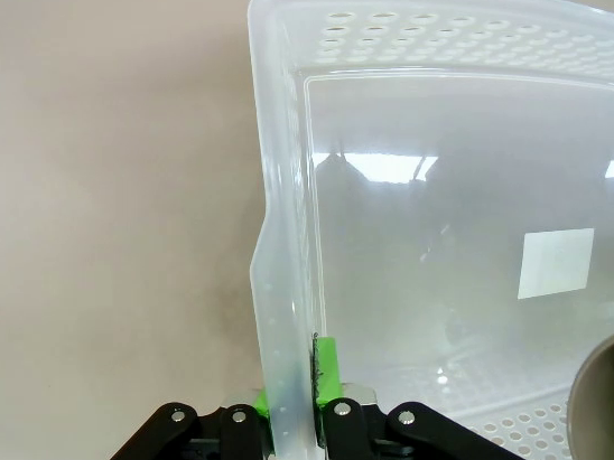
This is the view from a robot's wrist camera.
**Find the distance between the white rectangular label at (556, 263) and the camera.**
Approximately 194 millimeters.

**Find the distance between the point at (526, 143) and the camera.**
Approximately 176 millimeters.

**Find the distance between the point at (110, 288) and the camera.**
Approximately 197 millimeters.

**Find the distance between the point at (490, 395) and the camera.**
Approximately 214 millimeters.

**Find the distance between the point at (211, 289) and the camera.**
Approximately 197 millimeters.

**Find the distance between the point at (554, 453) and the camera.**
Approximately 187 millimeters.

